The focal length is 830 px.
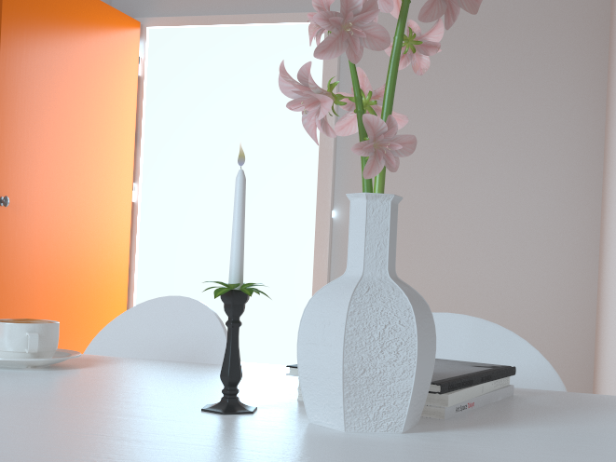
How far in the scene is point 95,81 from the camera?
354 cm

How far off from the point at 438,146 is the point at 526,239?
0.54m

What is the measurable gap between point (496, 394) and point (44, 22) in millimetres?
2709

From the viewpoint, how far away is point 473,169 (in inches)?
136

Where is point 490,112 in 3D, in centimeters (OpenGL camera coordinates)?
(76, 49, -344)

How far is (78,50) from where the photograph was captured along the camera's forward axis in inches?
135

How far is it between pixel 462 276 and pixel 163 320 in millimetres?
2085

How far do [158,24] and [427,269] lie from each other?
65.5 inches

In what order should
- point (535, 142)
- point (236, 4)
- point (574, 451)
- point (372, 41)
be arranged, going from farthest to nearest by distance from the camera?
point (236, 4) > point (535, 142) > point (372, 41) > point (574, 451)

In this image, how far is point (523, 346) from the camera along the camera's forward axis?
4.22 ft

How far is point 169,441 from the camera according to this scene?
2.41ft

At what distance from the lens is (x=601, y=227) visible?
10.6ft

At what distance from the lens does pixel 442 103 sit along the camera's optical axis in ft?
11.5

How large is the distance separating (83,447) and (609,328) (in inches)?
87.7

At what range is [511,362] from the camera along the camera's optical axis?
1.29m

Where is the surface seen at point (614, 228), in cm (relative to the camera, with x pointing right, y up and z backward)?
(98, 1, -261)

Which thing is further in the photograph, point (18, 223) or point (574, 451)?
point (18, 223)

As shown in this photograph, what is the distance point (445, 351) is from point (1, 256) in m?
2.16

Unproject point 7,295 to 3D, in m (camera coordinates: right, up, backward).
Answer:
(-1.10, -0.24, -3.07)

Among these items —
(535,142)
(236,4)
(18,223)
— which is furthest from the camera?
(236,4)

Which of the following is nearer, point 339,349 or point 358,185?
point 339,349

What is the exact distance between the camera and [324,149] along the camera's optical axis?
11.8ft

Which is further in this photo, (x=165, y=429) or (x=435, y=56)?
(x=435, y=56)
